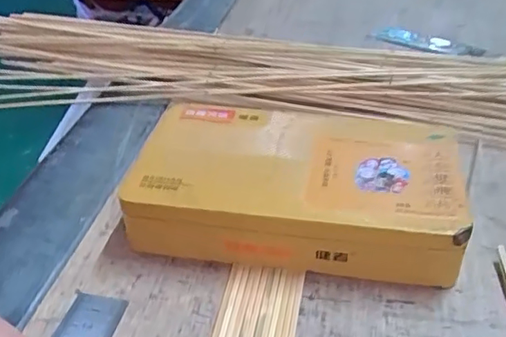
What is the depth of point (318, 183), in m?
0.31
